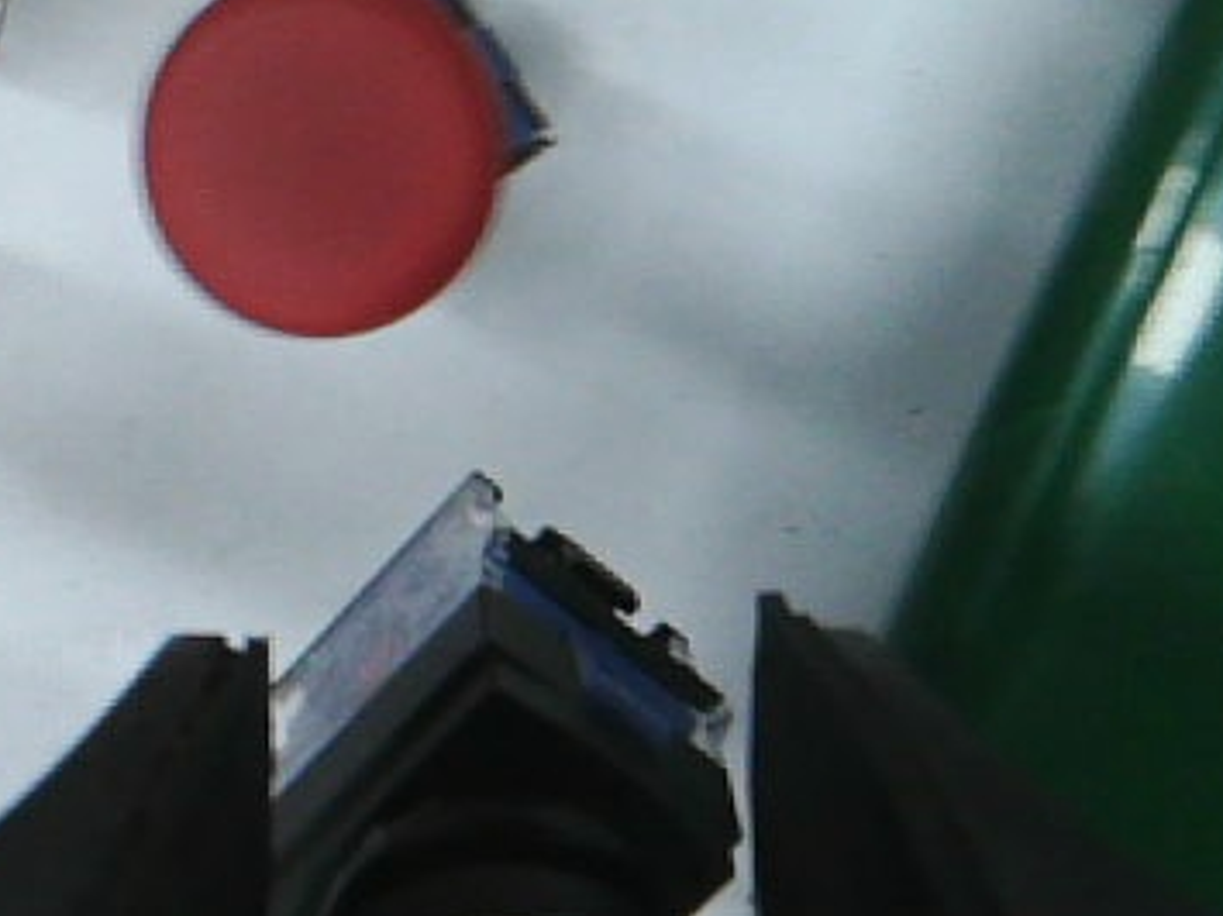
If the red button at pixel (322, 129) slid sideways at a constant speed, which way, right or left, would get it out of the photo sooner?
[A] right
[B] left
[B]
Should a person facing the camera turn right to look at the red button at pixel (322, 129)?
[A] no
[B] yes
[B]
